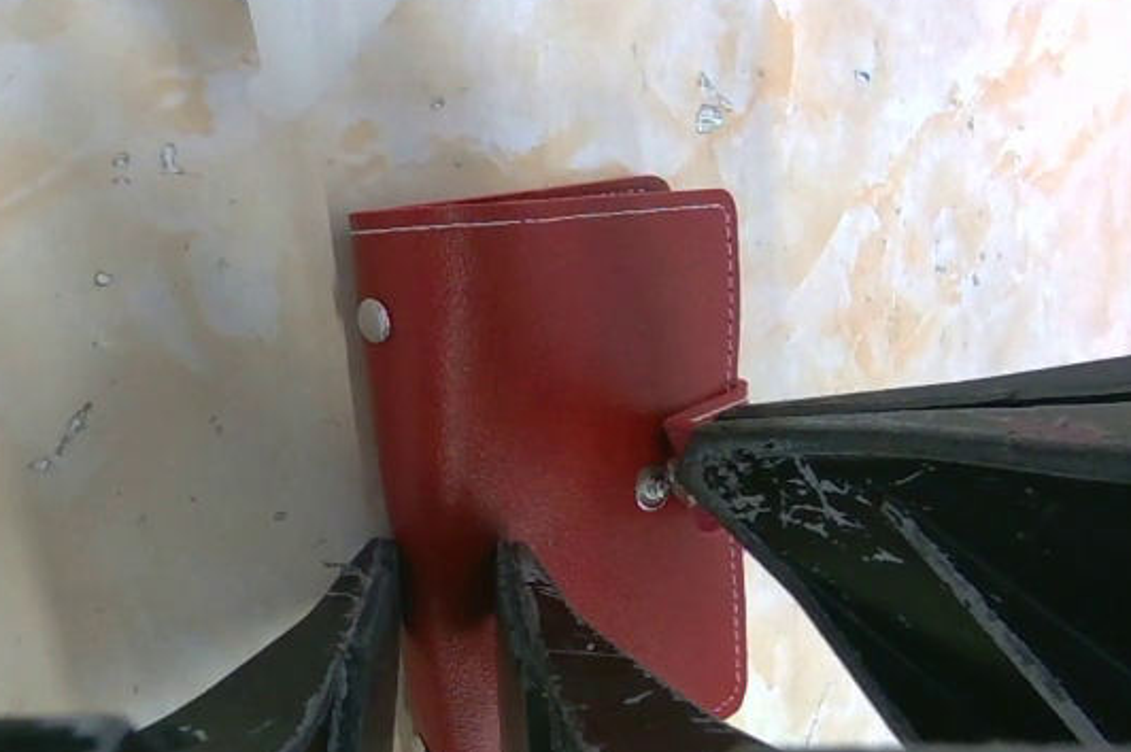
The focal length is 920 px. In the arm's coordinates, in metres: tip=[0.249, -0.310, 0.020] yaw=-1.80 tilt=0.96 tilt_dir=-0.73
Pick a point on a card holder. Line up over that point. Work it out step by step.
Card holder: at (549, 338)
Where the gripper would land: (444, 563)
Gap right in the image ≈ 0.013 m
Gap up in the image ≈ 0.036 m
Image right, in the arm's axes = (cos(yaw), sin(yaw)) = (cos(-1.80), sin(-1.80)) = (-0.227, -0.974)
Image up, in the arm's axes = (-sin(yaw), cos(yaw)) = (0.974, -0.227)
Move = gap right · image right + gap up · image up = 0.013 · (-0.227, -0.974) + 0.036 · (0.974, -0.227) = (0.032, -0.021) m
Target = tip + move = (0.249, -0.310) + (0.032, -0.021) = (0.281, -0.331) m
Length of the move = √(0.032² + (-0.021)²) = 0.038 m
Lined up to begin with (within 0.02 m)? 0.038 ≥ 0.02, so no
